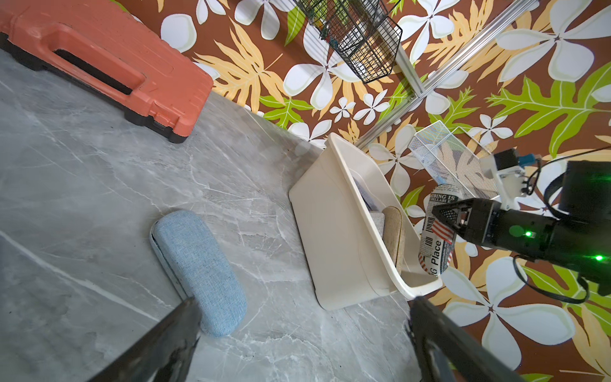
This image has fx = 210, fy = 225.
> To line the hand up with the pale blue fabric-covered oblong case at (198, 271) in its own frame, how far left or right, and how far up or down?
left 12.8 cm, down 11.2 cm
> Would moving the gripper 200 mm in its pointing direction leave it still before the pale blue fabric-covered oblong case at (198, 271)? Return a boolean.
false
